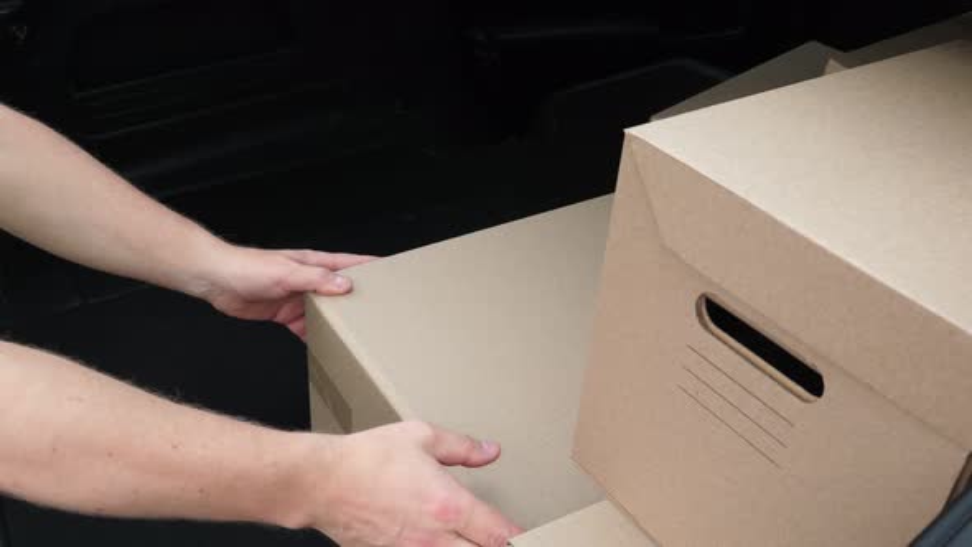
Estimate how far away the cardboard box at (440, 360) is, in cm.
67.2
